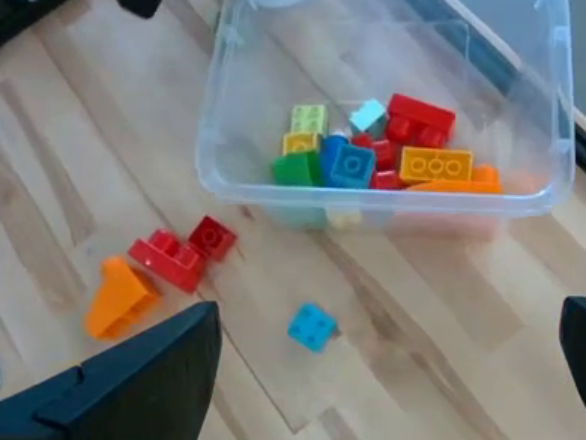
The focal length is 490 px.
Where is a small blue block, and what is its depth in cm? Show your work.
Position in the image: (314, 323)
Edge pixels: (295, 315), (328, 338)
Size in the image = √((328 - 295)² + (338 - 315)²) = 40 px
Real size ≈ 3.6 cm
Distance = focal length · real size / size in the image = 490 · 3.6 / 40 = 44.1 cm
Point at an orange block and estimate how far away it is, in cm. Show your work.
Position in the image: (126, 296)
Edge pixels: (86, 325), (139, 272)
Size in the image = √((139 - 86)² + (325 - 272)²) = 75 px
Real size ≈ 6.6 cm
Distance = focal length · real size / size in the image = 490 · 6.6 / 75 = 43.1 cm
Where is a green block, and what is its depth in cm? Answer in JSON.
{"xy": [293, 165], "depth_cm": 43.7}
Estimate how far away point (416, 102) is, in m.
0.463
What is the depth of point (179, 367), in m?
0.085
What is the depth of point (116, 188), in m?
0.511
